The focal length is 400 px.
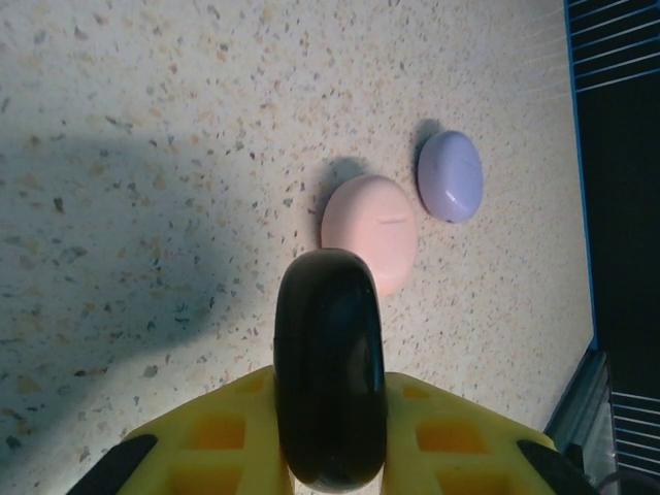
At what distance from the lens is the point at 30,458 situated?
0.289 feet

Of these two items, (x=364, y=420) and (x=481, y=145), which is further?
(x=481, y=145)

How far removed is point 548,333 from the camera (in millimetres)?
370

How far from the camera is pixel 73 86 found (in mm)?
97

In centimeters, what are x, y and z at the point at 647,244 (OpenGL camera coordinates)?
(41.0, 0.3, -51.3)

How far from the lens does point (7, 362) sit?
0.281 ft

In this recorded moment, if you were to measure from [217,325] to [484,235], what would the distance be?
0.678 feet

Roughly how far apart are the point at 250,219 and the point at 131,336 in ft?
0.166

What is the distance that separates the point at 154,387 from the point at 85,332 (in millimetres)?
24

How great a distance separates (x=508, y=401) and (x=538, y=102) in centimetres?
27.6

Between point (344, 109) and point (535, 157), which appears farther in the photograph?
point (535, 157)

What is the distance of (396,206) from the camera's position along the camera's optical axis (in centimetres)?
16.0

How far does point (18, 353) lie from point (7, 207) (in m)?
0.032

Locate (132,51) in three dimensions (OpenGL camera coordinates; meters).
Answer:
(-0.053, 0.053, -0.108)

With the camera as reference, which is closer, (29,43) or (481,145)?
(29,43)

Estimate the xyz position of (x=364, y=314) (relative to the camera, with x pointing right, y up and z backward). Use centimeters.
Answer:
(0.6, -1.2, -7.0)

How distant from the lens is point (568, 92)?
47.1 cm

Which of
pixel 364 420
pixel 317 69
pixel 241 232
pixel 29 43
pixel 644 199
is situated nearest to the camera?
pixel 364 420

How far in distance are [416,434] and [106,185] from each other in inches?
3.64

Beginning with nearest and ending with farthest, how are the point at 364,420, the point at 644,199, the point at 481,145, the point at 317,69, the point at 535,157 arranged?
1. the point at 364,420
2. the point at 317,69
3. the point at 481,145
4. the point at 535,157
5. the point at 644,199

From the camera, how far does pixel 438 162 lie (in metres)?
0.200

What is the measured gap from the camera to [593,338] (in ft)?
1.845

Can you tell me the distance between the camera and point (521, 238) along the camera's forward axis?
1.073 ft
